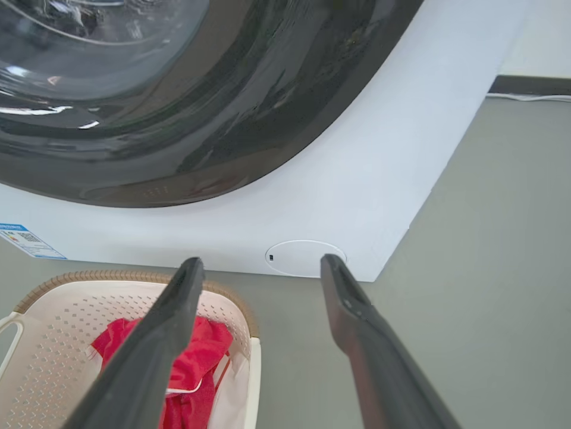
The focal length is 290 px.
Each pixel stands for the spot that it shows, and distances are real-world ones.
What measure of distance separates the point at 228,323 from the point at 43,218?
0.304 meters

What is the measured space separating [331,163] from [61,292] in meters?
0.368

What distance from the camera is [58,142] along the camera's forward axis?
0.237 m

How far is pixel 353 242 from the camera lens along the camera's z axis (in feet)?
1.198

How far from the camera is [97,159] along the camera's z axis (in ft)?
0.799

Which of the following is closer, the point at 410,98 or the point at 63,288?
the point at 410,98

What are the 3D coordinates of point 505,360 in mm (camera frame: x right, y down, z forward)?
(297, 198, 413)

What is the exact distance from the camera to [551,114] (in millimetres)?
651

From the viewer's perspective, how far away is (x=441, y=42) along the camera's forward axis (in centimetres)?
16.2

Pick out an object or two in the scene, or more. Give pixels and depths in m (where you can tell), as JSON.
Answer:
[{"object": "white cord", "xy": [560, 98]}, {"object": "basket", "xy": [66, 322], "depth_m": 0.359}]

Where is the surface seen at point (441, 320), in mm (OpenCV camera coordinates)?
(225, 155, 445)

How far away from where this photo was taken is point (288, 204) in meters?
0.304

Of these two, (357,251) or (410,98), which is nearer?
(410,98)

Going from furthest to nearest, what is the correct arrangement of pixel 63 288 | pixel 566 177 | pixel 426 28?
pixel 566 177 → pixel 63 288 → pixel 426 28

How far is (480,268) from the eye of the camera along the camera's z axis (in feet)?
1.586

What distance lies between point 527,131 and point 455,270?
0.373 meters

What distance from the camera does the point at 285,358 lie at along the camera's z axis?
0.425 m

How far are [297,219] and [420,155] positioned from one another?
0.140m
